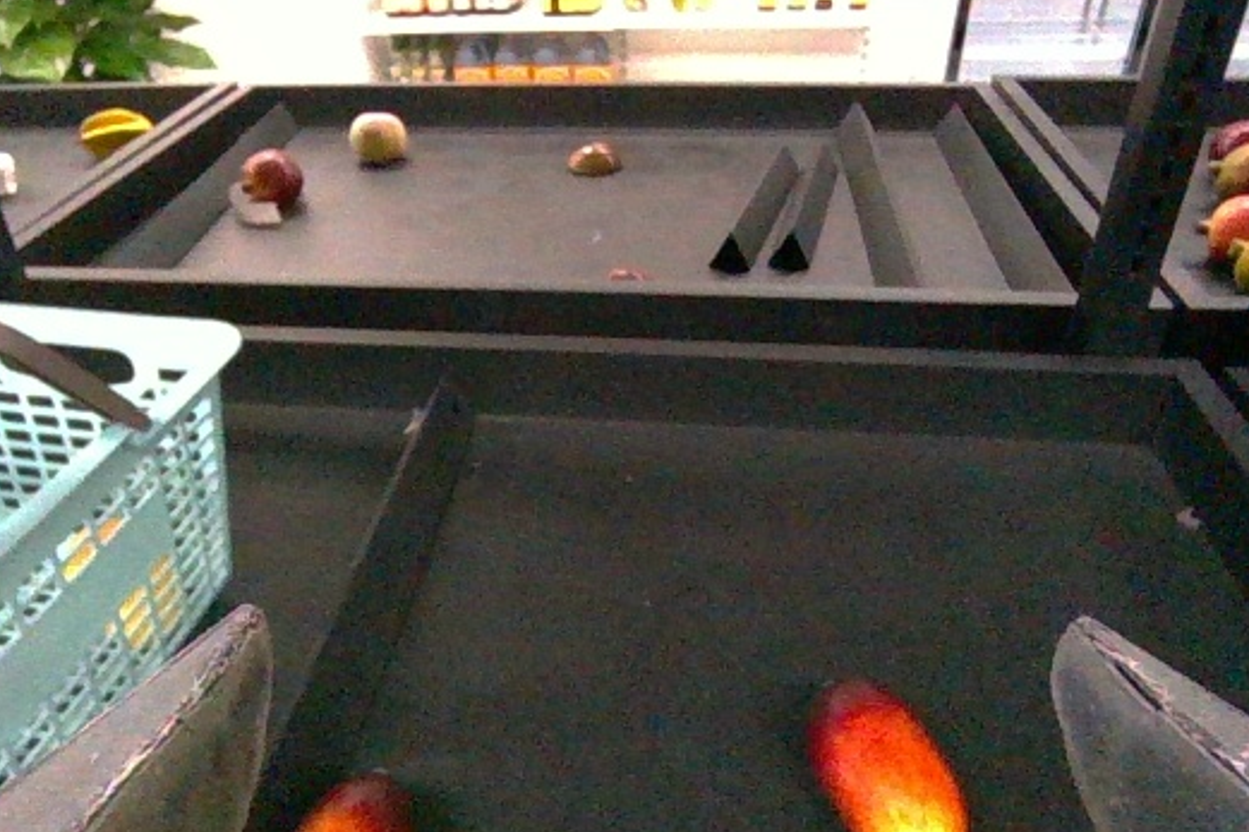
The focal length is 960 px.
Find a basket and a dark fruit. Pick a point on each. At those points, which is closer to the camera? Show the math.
Basket: pixel (15, 564), depth ≈ 41.6 cm
Dark fruit: pixel (272, 176), depth ≈ 127.5 cm
Depths: 41.6 < 127.5
Closer to the camera: basket
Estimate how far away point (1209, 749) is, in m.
0.08
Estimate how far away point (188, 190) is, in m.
1.31
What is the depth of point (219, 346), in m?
0.57
